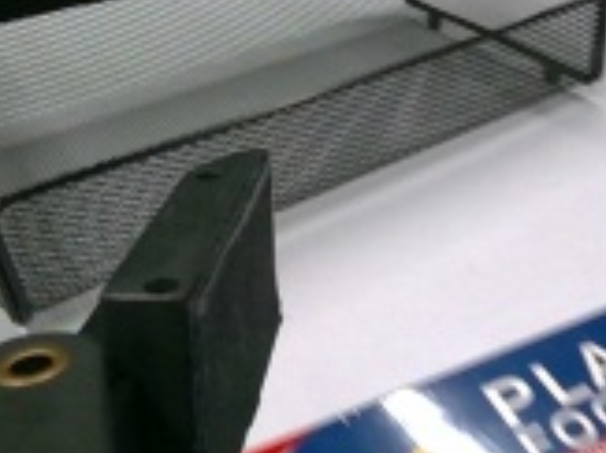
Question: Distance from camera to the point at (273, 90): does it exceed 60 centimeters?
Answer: No

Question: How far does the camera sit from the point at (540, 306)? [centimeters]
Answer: 29.4

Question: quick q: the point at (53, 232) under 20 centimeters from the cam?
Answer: No

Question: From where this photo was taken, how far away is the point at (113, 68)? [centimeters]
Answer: 51.3

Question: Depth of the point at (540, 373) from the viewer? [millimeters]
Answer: 200

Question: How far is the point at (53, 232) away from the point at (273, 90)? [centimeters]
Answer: 19.4

